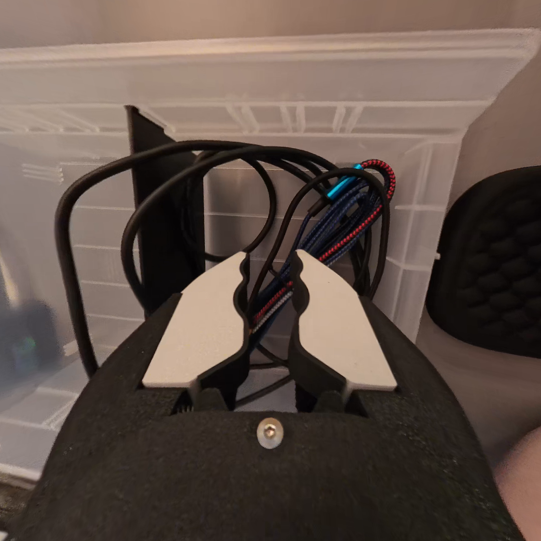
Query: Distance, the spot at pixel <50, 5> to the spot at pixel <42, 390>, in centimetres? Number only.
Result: 29.1
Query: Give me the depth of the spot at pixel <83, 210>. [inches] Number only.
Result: 8.0
